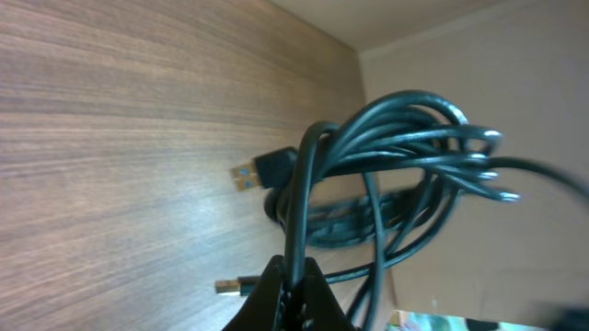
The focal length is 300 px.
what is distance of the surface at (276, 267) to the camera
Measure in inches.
3.3in.
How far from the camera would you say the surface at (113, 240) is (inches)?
11.4in.
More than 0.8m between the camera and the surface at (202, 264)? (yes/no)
No.
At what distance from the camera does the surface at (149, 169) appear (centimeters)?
32.8cm.
